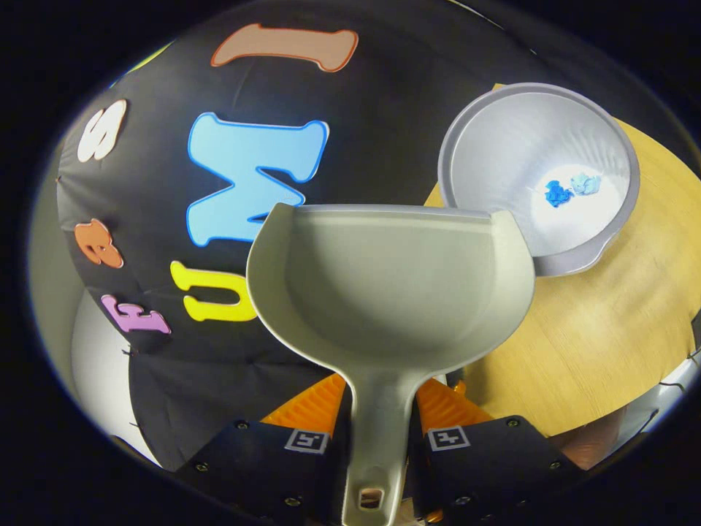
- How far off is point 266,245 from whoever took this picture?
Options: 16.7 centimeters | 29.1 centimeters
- 16.7 centimeters
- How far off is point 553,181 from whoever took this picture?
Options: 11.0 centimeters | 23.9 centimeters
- 23.9 centimeters
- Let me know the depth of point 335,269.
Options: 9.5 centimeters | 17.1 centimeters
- 17.1 centimeters
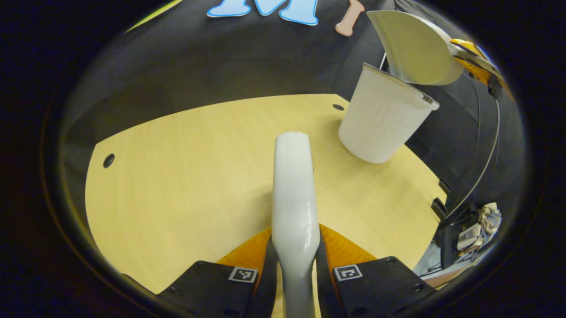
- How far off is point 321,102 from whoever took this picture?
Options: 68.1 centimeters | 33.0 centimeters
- 68.1 centimeters
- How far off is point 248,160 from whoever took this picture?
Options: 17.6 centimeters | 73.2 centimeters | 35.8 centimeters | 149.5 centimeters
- 35.8 centimeters
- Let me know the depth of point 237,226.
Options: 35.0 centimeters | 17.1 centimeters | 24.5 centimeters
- 24.5 centimeters
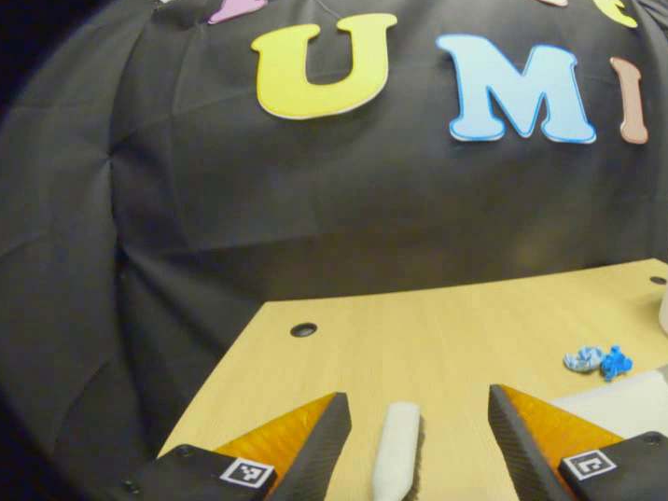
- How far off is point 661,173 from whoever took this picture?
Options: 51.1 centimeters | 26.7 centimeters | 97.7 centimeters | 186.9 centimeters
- 51.1 centimeters
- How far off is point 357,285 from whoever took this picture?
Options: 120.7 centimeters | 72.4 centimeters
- 72.4 centimeters
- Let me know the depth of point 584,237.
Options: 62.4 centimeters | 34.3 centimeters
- 62.4 centimeters
